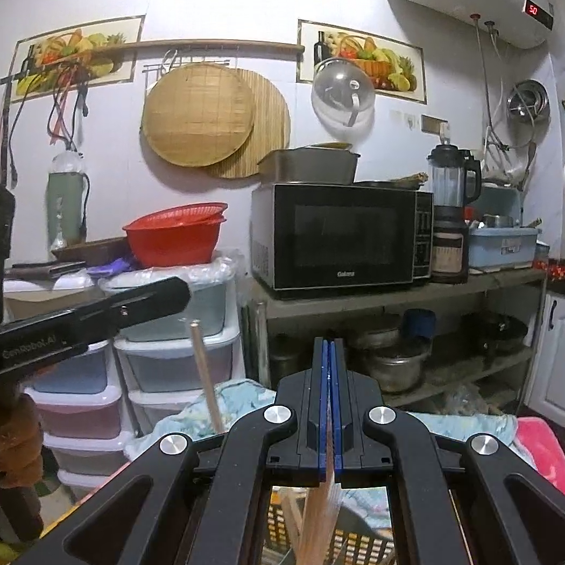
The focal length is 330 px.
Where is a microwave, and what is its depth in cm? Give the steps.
Location: (317, 238)
Opposite edges: (341, 185), (341, 289)
Size in the image = 289 - 185 = 104 px
Actual size ~ 26.3 cm
Depth = focal length * actual size / size in the image = 330 * 26.3 / 104 = 83.5 cm
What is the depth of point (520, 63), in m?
1.350
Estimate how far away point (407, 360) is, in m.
0.955
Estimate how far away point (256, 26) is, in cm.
97.0
